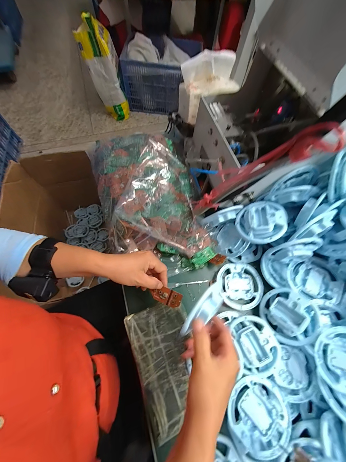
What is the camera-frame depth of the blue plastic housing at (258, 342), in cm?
35.3
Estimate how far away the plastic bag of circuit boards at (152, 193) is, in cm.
44.0
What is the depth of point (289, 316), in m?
0.345
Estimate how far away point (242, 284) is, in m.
0.415
